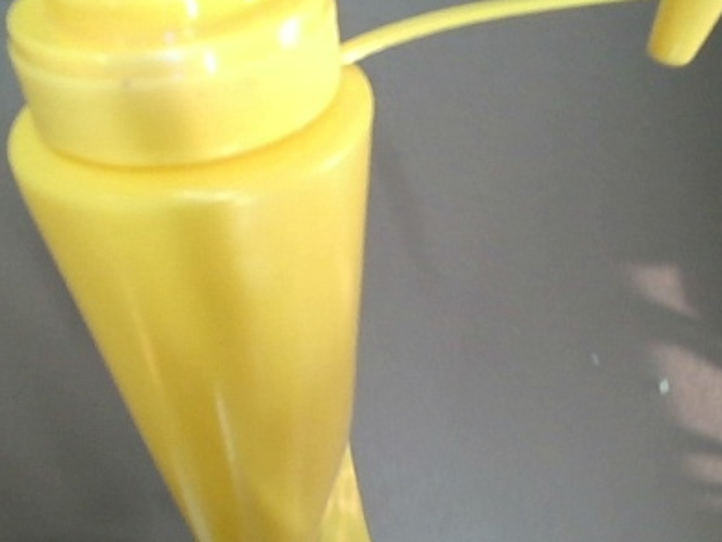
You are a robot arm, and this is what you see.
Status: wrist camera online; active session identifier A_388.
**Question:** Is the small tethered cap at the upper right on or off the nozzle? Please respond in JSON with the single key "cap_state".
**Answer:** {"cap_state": "off"}

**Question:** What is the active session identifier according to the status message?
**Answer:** The active session identifier is A_388.

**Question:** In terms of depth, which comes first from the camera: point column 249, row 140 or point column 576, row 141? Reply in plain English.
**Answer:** Point column 249, row 140, I think.

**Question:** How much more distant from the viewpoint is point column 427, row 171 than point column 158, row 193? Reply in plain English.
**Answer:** Around 17 cm, I think.

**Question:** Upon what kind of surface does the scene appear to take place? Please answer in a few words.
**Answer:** A plain grey surface

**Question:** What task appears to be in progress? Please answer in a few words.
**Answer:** Possibly approaching or handling a squeeze bottle

